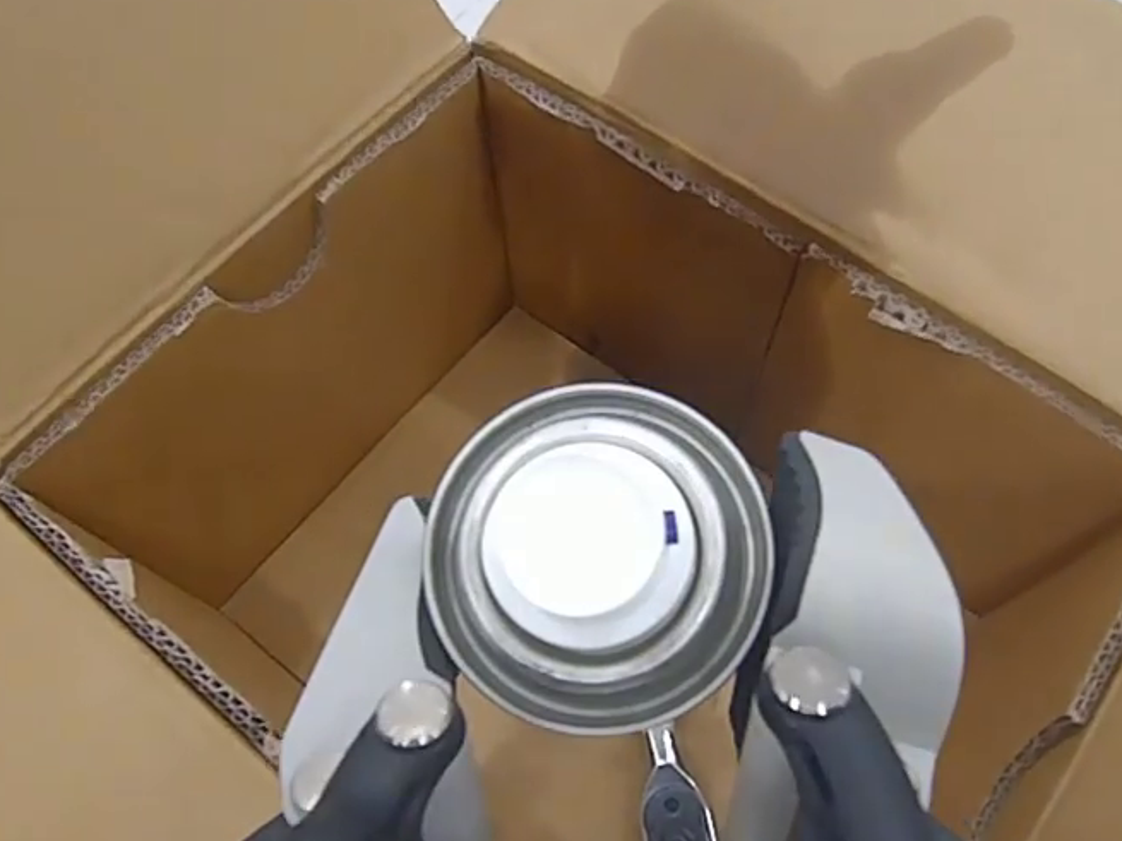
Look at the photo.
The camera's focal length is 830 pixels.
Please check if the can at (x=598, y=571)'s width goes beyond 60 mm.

No.

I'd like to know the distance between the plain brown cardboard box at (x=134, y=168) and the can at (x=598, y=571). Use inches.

9.9

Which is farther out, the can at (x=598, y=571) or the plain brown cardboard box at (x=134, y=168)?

plain brown cardboard box

